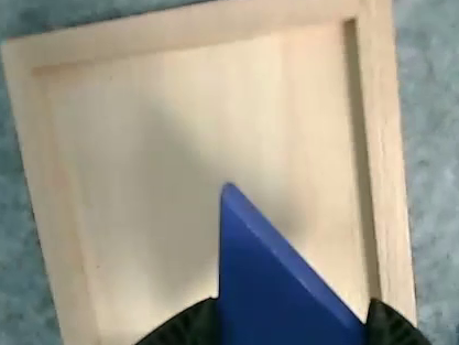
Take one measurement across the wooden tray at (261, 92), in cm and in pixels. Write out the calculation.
Actual size ~ 12.2 cm
Edge pixels: (35, 214), (401, 145)
Size in the image = sqrt((401 - 35)**2 + (214 - 145)**2) = 372 px
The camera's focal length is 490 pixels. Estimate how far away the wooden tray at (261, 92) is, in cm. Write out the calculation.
Distance = focal length * actual size / size in the image = 490 * 12.2 / 372 = 16.1 cm
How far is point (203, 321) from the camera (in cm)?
11.1
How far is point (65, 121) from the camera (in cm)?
16.7
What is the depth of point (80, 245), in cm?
17.1
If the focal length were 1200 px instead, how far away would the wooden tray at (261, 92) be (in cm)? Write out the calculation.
Distance = focal length * actual size / size in the image = 1200 * 12.2 / 372 = 39.4 cm
